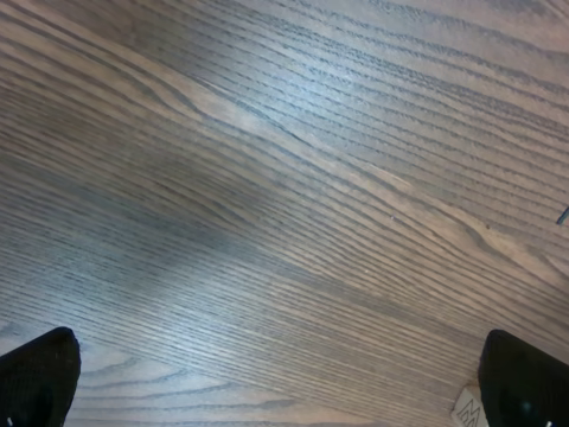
Q1. Based on this photo, what's the distance between pixel (541, 94) and pixel (516, 406) (cm)? Leave out the unit.
A1. 21.3

Q2. Tell me how far into the scene pixel (541, 94) sits, measured from the camera. Report lengths in cm. Leave out the unit.
A2. 23.1

Q3. Which is at a greater distance from the camera, pixel (516, 406) or pixel (17, 121)?
A3. pixel (17, 121)

Q4. Given pixel (152, 185) and pixel (350, 230), return the one closer to the camera.
A4. pixel (152, 185)

Q5. I want to know how far pixel (174, 51) is from the camera. Report lengths in cm. Leave out the unit.
A5. 18.4

Q6. What depth does the camera see pixel (317, 240) at (cm)? Leave out the unit.
A6. 23.0

